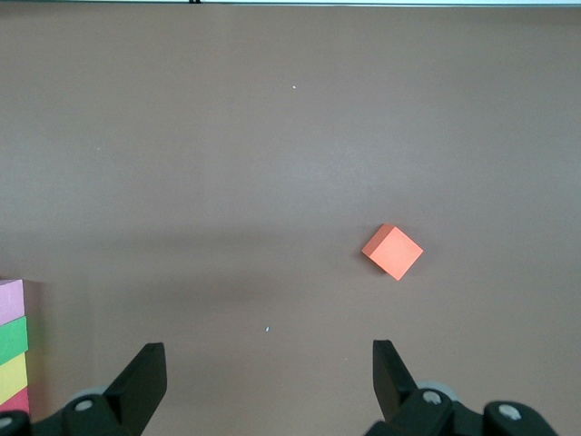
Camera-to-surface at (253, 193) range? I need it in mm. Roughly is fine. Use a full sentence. The camera sees the surface at (253, 193) at a depth of 587 mm.
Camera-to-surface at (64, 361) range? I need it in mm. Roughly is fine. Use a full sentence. The camera sees the surface at (64, 361) at a depth of 597 mm.
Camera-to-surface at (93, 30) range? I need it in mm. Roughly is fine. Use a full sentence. The camera sees the surface at (93, 30) at a depth of 566 mm.
